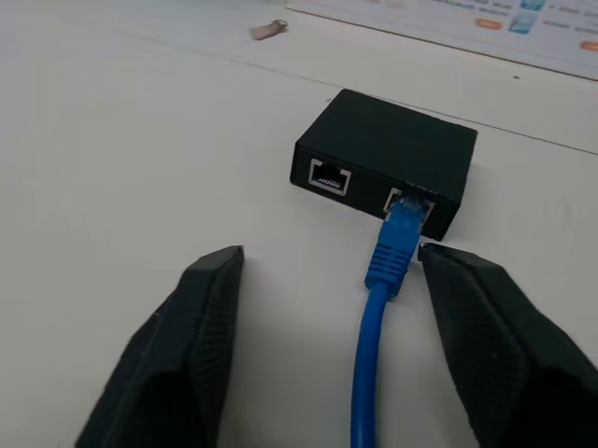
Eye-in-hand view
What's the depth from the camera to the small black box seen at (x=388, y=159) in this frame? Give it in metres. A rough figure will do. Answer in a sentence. In this image, the depth of the small black box seen at (x=388, y=159) is roughly 0.12 m.
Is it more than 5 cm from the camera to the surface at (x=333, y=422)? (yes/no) yes
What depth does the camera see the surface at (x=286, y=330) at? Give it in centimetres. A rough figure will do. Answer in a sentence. The camera is separated from the surface at (x=286, y=330) by 9 cm.
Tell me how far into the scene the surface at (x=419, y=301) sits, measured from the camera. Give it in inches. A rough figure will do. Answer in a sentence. From the lens, the surface at (x=419, y=301) is about 4 in away.
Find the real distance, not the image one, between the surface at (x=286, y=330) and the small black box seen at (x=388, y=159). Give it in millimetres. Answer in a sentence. Between the surface at (x=286, y=330) and the small black box seen at (x=388, y=159), the distance is 62 mm.
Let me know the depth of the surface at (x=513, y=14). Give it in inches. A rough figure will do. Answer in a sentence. The depth of the surface at (x=513, y=14) is 8 in.
